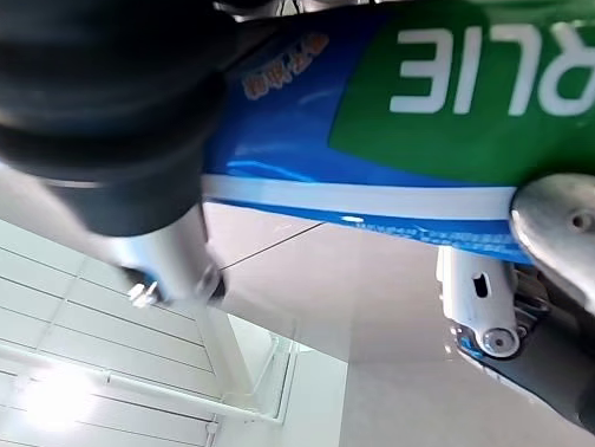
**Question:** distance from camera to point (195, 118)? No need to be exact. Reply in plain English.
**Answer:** Roughly 8 centimeters from the viewpoint.

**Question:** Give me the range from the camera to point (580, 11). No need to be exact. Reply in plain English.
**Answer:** Estimated at 9 centimeters.

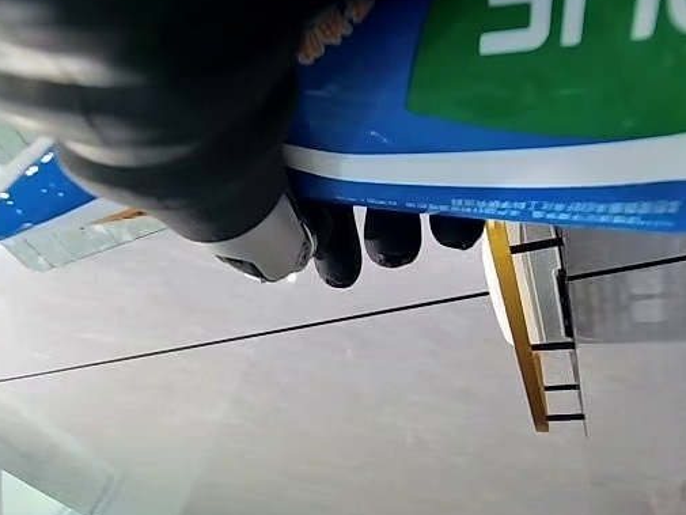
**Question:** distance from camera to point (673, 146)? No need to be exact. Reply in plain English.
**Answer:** Roughly 9 centimeters from the viewpoint.

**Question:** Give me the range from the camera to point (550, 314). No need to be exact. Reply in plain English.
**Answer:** Estimated at 37 centimeters.

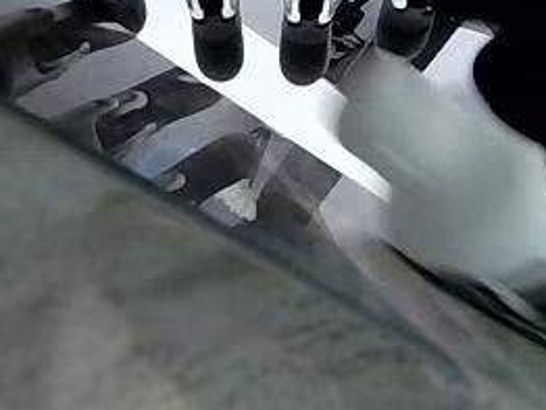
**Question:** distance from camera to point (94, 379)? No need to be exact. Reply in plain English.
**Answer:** Roughly 9 centimeters from the viewpoint.

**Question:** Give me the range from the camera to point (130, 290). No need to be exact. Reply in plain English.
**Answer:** Estimated at 10 centimeters.

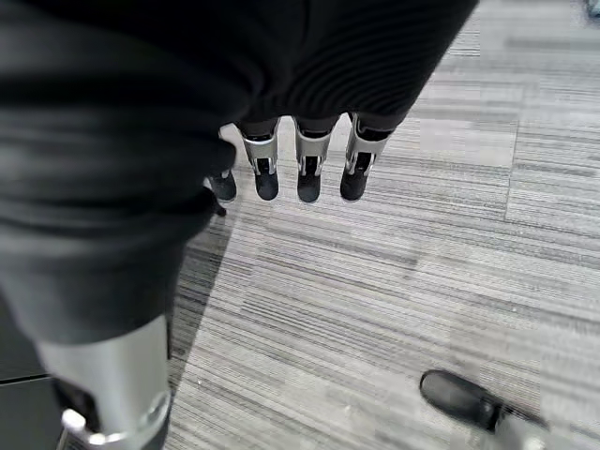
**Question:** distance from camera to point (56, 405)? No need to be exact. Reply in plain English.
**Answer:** Roughly 40 centimeters from the viewpoint.

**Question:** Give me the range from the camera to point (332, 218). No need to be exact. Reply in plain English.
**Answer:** Estimated at 63 centimeters.

